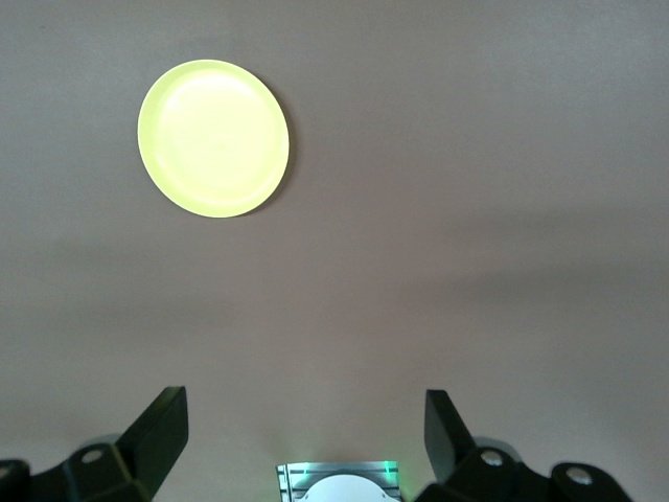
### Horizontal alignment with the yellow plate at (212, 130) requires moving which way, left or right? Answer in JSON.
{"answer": "left"}

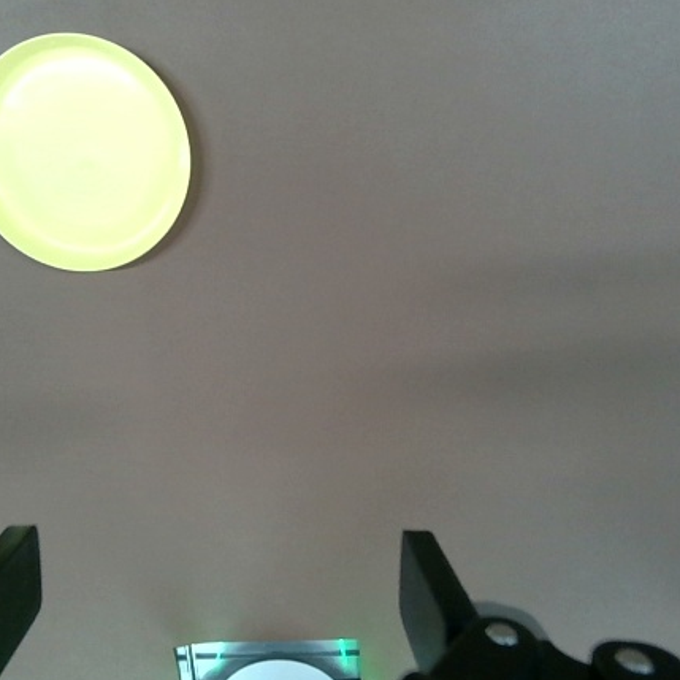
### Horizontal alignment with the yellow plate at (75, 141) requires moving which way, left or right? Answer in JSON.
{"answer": "left"}

